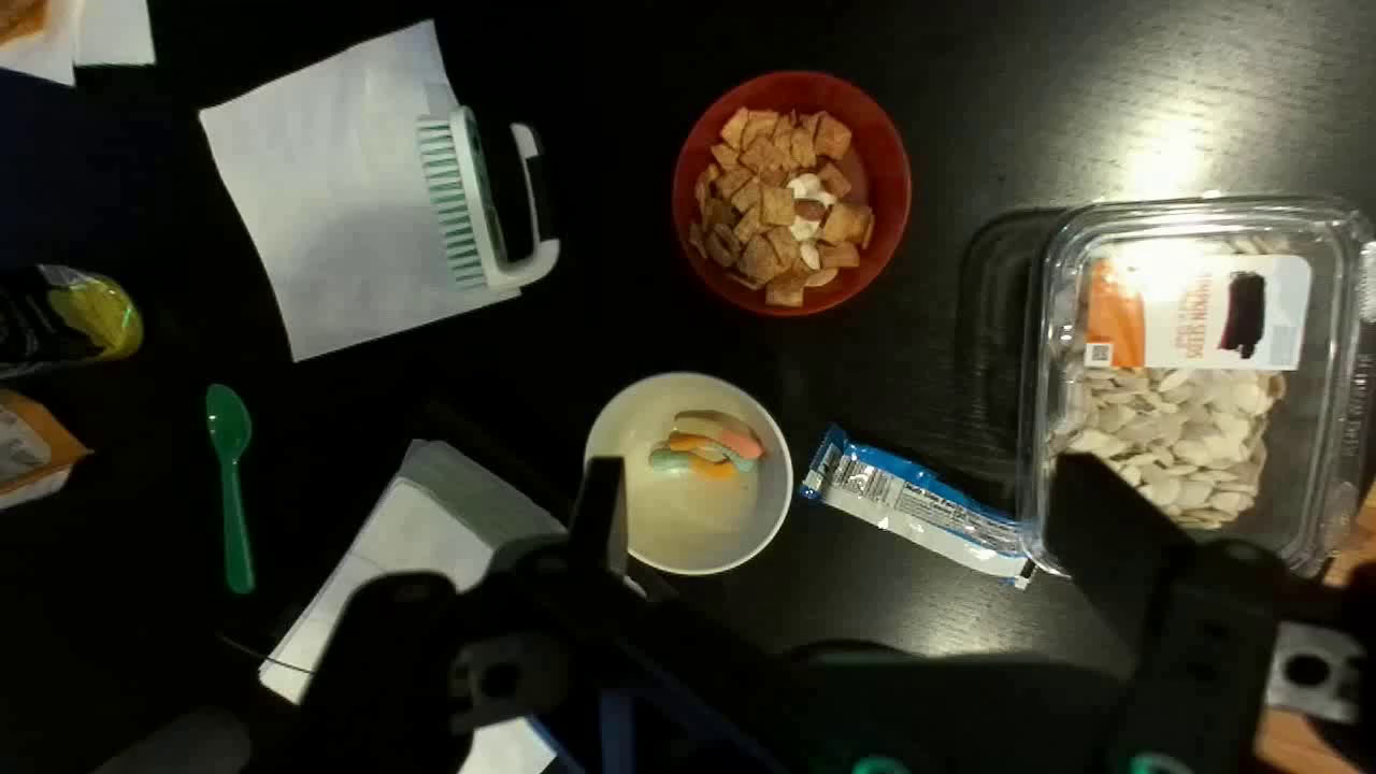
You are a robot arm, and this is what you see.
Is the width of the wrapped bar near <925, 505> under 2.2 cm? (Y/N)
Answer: N
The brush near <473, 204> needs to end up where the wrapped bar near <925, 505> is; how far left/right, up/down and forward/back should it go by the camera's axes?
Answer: 26.0 cm right, 17.3 cm down, 1.0 cm forward
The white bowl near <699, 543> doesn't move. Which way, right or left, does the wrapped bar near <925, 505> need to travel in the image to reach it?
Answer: left
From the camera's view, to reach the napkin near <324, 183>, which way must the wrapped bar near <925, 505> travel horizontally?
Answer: left
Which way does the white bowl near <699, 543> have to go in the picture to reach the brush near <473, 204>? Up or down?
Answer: up
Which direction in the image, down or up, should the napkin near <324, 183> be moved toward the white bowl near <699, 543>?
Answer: down
